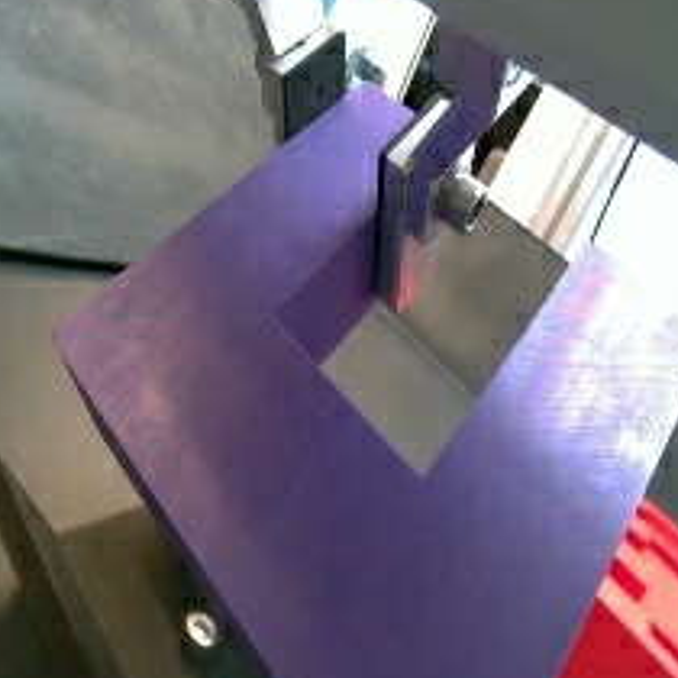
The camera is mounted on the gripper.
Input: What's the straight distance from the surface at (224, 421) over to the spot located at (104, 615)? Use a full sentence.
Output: Going straight from the surface at (224, 421) to the spot located at (104, 615) covers 66 mm.
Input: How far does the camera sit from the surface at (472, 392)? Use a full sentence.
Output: The scene depth at the surface at (472, 392) is 560 mm.
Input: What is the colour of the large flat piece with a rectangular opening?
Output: Purple
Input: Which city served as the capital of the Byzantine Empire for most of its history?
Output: Constantinople served as the capital of the Byzantine Empire for most of its history.
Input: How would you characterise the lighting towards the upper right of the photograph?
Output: Very bright and overexposed
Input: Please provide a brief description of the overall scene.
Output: A large, flat part with a rectangular opening dominates the view, with a narrow bracket and a metal screw at the opening. Grey surfaces lie behind and to the left, and part of a bright red object with slots is visible at the lower right.
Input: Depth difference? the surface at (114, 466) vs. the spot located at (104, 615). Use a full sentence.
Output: The surface at (114, 466) is farther from the camera than the spot located at (104, 615) by 54 mm.
